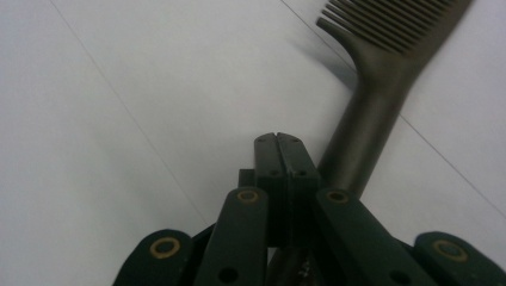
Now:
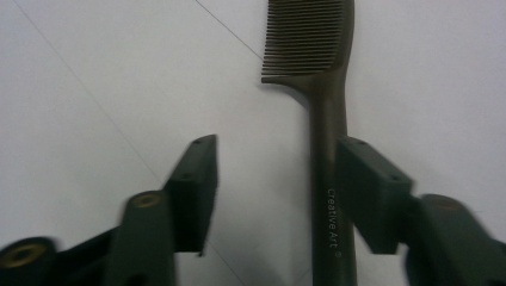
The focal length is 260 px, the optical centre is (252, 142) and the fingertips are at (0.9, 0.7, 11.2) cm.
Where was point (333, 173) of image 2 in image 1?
[461, 263]
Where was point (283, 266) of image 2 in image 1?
out of view
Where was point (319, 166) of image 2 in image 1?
[424, 242]
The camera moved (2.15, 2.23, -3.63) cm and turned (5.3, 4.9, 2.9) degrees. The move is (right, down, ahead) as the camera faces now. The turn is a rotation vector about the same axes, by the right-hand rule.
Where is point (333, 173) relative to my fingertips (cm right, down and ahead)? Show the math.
In image 1: (461, 263)
Lens distortion: small
Corrected for the turn = (461, 263) rotated by (-5.3, -4.9, -2.9) degrees = (441, 274)
Parallax in x = 441 - 333 = 108 px
Pixels from centre = 441 - 252 = 189 px
Depth = (focal length * move right - pixels from centre * move ahead) / parallax = (260 * 2.15 - 189 * (-3.63)) / 108 = (559 - (-686.07)) / 108 = 1245.07 / 108 = 11.5 cm
Right of the camera = (x - centre x) * depth / focal length = (333 - 252) * 11.5 / 260 = 3.6 cm
Down from the camera = (y - centre y) * depth / focal length = (173 - 142) * 11.5 / 260 = 1.4 cm
From the fingertips = (right, down, depth) - fingertips = (3.6, 1.4, 11.5) - (0.9, 0.7, 11.2) = (2.7, 0.7, 0.3) cm
Between the fingers? maybe
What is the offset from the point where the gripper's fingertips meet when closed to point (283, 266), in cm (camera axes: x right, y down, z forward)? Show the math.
In image 1: out of view, so can't triangulate
Estimated depth ~ 12.9 cm
Right of the camera = (x - centre x) * depth / focal length = (283 - 252) * 12.9 / 260 = 1.5 cm
Down from the camera = (y - centre y) * depth / focal length = (266 - 142) * 12.9 / 260 = 6.2 cm
From the fingertips = (right, down, depth) - fingertips = (1.5, 6.2, 12.9) - (0.9, 0.7, 11.2) = (0.6, 5.5, 1.7) cm
Between the fingers? no
